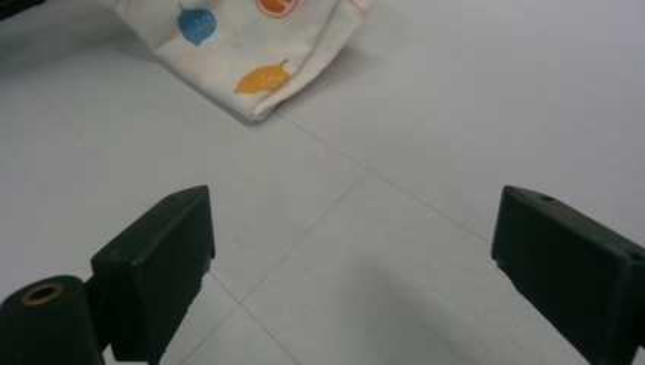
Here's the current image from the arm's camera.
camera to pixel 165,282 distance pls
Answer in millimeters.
approximately 69 mm

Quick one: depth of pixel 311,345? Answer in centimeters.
approximately 13.2 cm

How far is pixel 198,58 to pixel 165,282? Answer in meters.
approximately 0.202 m

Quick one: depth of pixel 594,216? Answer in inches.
approximately 6.0 in

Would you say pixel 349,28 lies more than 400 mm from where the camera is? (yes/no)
no

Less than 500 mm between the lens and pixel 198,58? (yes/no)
yes

